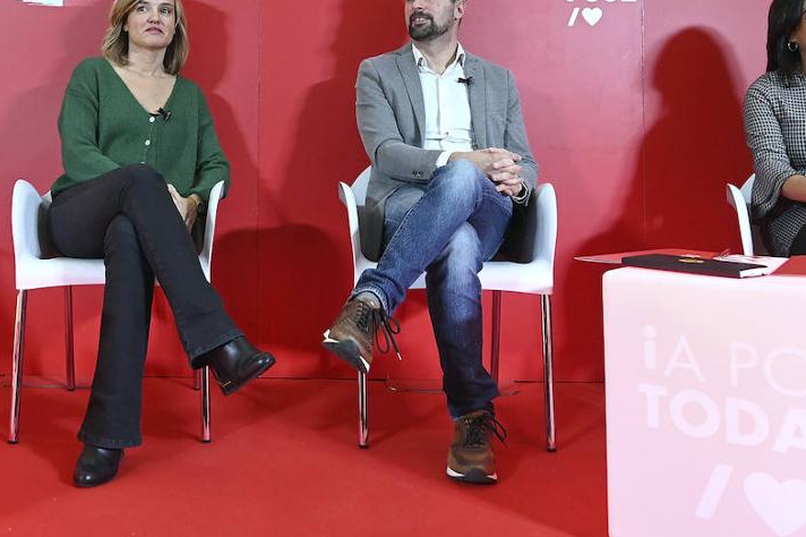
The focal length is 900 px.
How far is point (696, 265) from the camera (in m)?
1.605
